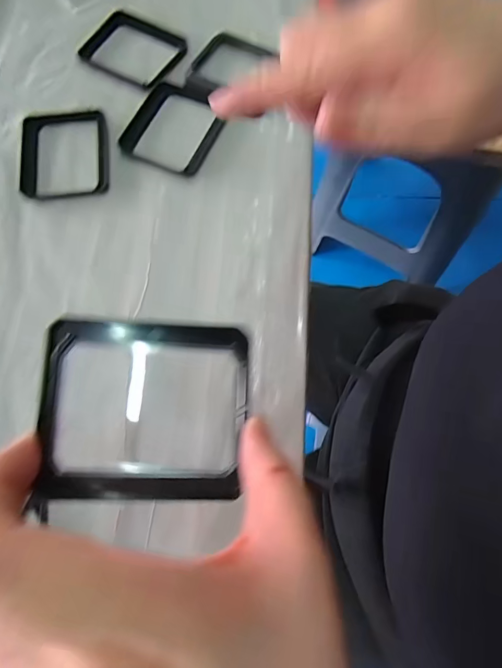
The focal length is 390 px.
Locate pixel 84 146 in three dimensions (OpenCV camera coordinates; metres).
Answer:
(-0.138, -0.156, 0.322)

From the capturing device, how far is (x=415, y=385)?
232mm

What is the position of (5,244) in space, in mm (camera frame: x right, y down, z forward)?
(-184, -68, 291)

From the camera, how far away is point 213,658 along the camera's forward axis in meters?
0.093

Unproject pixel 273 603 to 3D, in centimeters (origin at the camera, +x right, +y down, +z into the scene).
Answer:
(0.6, 7.3, 10.5)

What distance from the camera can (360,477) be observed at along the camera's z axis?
0.313 meters

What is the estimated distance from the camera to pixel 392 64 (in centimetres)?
15.1

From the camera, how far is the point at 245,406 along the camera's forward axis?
0.158 metres

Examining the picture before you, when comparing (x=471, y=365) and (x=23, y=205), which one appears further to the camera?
(x=23, y=205)

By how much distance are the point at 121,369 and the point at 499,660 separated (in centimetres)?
18.6

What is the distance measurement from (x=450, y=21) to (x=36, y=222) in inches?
11.06

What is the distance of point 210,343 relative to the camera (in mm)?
161

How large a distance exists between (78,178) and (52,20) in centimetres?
18.4

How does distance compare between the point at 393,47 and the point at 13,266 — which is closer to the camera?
the point at 393,47

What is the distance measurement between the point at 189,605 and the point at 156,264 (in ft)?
0.764

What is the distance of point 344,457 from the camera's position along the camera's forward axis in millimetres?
324

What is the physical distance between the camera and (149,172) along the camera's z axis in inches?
12.17

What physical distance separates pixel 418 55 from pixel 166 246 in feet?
0.643

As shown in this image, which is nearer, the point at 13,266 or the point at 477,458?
the point at 477,458

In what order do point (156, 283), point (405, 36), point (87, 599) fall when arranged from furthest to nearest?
point (156, 283) > point (405, 36) > point (87, 599)

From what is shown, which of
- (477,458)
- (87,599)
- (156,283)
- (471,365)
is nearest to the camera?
(87,599)

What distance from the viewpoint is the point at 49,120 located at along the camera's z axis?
32.6 cm

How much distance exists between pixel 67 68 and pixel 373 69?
0.316 metres
